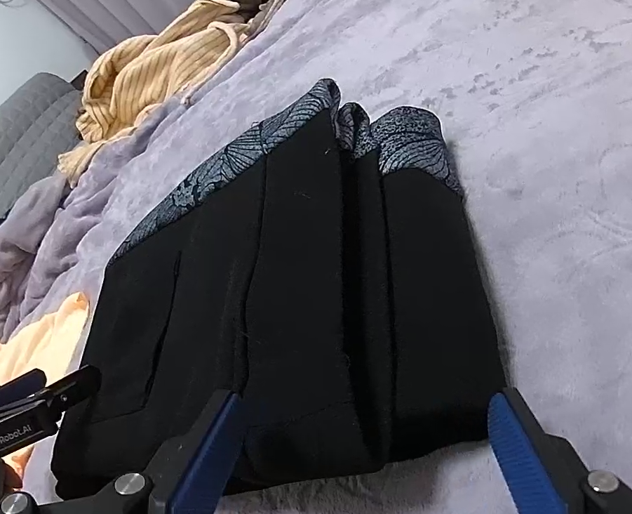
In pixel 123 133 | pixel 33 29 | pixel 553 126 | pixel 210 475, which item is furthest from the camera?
pixel 33 29

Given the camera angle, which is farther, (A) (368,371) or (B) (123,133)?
(B) (123,133)

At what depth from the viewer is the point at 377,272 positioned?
0.16 meters

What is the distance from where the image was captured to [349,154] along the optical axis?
0.20m

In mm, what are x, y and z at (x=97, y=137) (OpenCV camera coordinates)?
(-600, -327, 1040)

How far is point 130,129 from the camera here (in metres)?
0.89

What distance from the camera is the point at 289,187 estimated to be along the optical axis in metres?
0.20

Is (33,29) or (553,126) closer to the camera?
(553,126)

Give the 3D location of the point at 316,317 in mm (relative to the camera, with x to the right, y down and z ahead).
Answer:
(0, 21, 149)

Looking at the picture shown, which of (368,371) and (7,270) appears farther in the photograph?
(7,270)

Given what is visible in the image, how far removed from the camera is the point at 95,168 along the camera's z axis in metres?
0.81

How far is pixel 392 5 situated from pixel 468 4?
14.1 centimetres

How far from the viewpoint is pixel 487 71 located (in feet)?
0.83

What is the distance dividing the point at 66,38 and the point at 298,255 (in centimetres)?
261.4

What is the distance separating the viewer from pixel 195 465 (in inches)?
3.28

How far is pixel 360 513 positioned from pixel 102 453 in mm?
156

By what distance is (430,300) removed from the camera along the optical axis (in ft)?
0.48

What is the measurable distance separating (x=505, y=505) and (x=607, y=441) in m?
0.04

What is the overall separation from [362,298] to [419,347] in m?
0.03

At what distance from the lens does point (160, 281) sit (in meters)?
0.25

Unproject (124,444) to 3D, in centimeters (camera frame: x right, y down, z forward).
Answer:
(-10.4, 9.5, 19.7)

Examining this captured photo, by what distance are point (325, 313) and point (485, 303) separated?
58 mm

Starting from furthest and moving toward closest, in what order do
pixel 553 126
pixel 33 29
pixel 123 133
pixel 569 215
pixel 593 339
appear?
pixel 33 29, pixel 123 133, pixel 553 126, pixel 569 215, pixel 593 339
